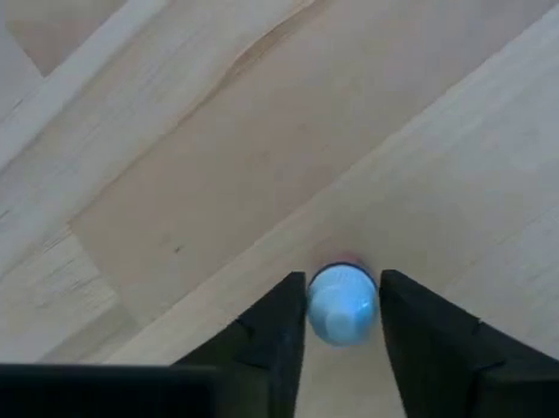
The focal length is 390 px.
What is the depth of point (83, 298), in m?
0.135
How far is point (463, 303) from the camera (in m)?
0.118
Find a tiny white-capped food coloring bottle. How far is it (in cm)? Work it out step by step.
Location: (341, 304)
Opposite edges: (343, 262), (343, 346)
Size in the image = 346 - 262 = 84 px
Physical size ≈ 1.9 cm
Distance = focal length * physical size / size in the image = 390 * 1.9 / 84 = 8.8 cm
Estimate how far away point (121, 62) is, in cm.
13.2
